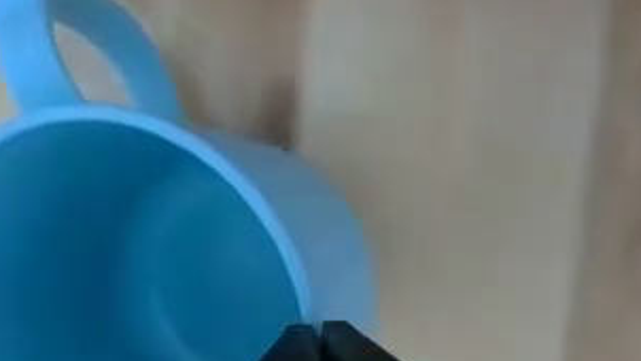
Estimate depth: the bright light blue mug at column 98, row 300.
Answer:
6.8 in
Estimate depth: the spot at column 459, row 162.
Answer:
8.3 in
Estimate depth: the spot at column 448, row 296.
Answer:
8.3 in
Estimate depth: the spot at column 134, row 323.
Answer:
7.2 in
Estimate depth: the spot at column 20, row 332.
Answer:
5.8 in
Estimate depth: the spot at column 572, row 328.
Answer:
8.4 in
